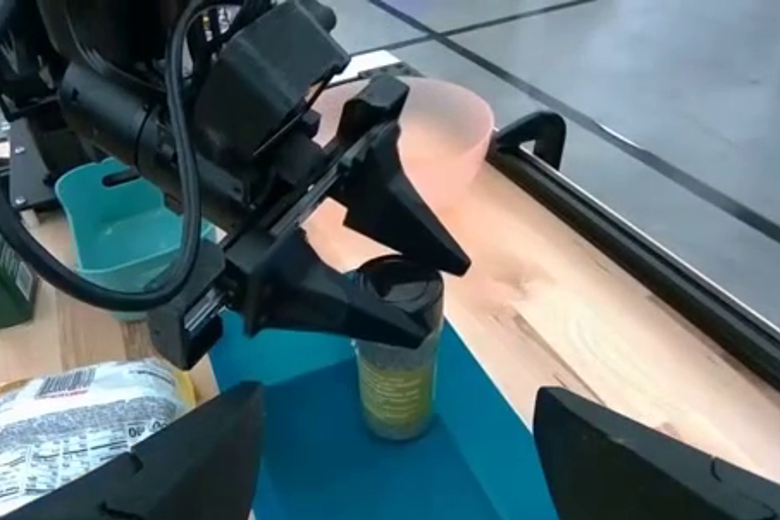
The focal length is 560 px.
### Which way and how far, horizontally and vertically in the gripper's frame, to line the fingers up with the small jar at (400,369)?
Right by 1.3cm, down by 6.9cm

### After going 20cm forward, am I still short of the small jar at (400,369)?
Nope

